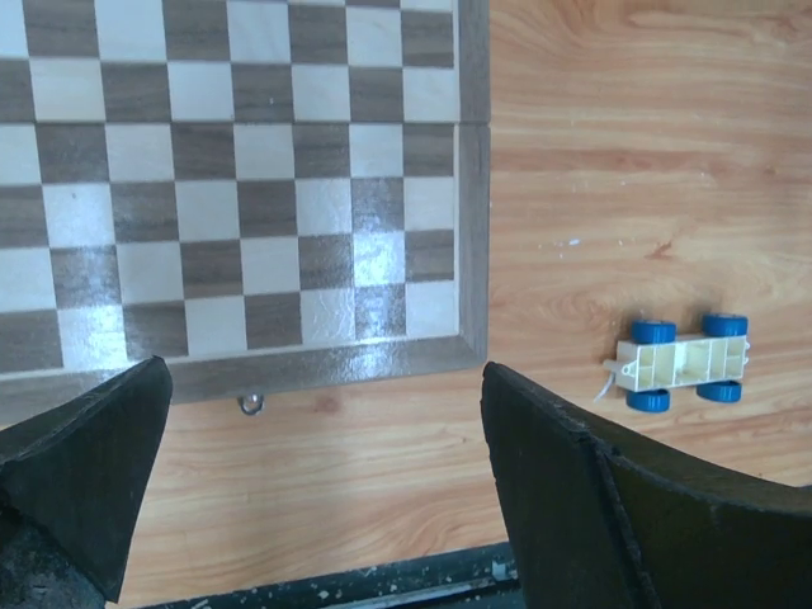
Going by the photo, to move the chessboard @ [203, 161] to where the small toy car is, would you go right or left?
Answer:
right
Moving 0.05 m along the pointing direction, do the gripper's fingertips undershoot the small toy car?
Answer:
yes
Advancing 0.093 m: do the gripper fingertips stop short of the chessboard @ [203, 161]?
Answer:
yes
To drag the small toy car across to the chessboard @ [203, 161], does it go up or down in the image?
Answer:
up
